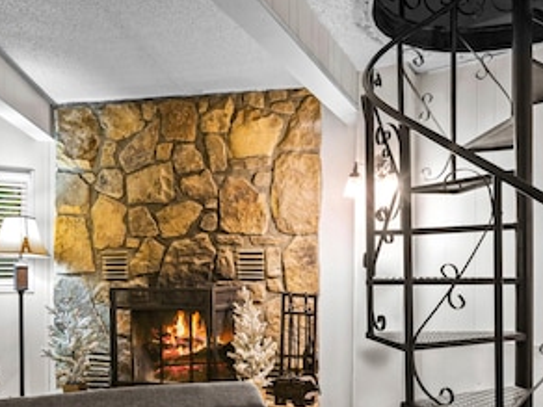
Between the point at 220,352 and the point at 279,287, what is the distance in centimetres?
67

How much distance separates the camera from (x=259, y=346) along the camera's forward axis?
142 inches

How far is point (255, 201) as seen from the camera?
4190 millimetres

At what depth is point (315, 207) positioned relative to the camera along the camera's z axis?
4.04m

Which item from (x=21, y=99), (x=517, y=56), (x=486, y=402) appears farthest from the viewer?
(x=21, y=99)

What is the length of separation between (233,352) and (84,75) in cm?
227

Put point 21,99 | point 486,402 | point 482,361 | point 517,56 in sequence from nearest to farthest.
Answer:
point 486,402 → point 517,56 → point 482,361 → point 21,99

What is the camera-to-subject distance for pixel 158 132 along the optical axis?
448 cm

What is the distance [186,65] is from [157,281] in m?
1.69

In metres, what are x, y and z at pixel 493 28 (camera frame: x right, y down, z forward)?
(1.22, -0.94, 3.11)

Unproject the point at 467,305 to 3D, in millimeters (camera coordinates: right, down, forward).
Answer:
(1228, 653, 3313)

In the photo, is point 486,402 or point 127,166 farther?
point 127,166

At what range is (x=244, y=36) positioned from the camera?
10.8ft

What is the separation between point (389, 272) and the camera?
347 cm

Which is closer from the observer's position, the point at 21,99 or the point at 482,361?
the point at 482,361

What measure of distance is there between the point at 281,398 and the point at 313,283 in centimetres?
93

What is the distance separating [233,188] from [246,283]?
0.76 m

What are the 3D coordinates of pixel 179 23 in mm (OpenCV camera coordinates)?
(-518, -985, 3112)

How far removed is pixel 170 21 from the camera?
3088 millimetres

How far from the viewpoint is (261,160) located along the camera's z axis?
13.9ft

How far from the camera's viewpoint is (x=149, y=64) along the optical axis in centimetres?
373

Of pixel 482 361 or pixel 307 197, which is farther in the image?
pixel 307 197

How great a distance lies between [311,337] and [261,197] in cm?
114
